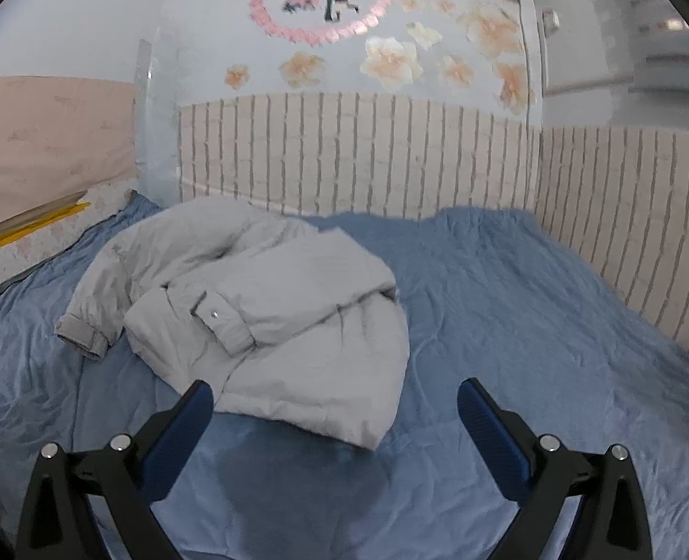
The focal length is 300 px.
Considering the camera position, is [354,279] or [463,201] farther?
[463,201]

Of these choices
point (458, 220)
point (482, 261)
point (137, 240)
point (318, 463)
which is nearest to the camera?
point (318, 463)

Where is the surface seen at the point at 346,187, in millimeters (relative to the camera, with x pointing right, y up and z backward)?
(10, 427, -1322)

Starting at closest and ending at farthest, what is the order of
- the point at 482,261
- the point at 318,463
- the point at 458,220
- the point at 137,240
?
1. the point at 318,463
2. the point at 137,240
3. the point at 482,261
4. the point at 458,220

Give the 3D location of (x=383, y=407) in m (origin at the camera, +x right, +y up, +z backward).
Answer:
(0.047, -0.149, -0.326)

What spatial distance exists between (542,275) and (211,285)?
91.3 cm

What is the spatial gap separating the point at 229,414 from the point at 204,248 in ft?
1.19

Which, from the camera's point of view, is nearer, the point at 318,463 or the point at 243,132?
the point at 318,463

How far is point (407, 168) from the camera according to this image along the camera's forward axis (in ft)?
4.16

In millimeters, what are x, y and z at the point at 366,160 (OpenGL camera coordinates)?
(99, 542, -1270)

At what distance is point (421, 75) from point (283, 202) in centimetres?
89.9

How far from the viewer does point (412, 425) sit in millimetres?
352

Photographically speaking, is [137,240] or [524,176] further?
[524,176]

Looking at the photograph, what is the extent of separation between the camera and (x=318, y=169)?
1.30m

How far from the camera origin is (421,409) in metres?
0.38

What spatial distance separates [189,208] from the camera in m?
0.58

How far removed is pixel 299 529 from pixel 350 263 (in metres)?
0.42

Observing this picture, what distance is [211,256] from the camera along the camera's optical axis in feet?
1.90

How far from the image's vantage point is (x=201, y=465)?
0.27 meters

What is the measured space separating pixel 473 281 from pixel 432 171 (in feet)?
2.23

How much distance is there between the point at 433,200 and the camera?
1.31 metres

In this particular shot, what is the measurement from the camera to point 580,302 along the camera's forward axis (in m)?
0.68

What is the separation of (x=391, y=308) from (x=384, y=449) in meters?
0.24
